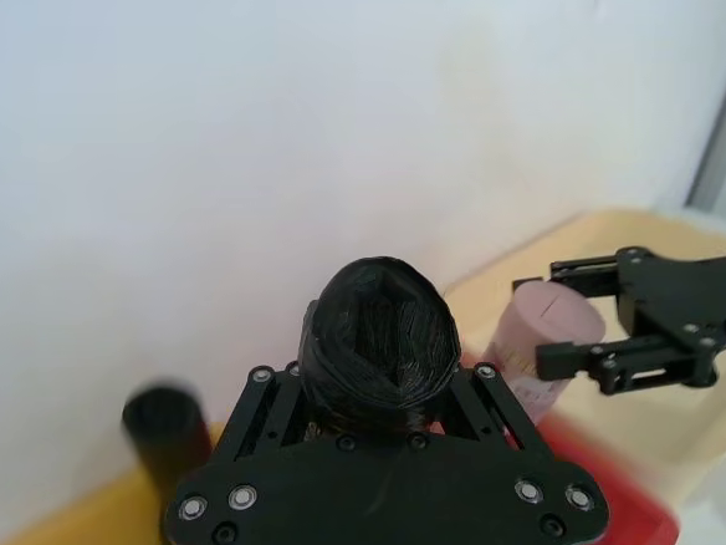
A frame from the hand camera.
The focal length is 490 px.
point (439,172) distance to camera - 42.9 centimeters
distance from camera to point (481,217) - 50.2 centimeters
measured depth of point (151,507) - 33.7 centimeters
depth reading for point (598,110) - 56.4 centimeters
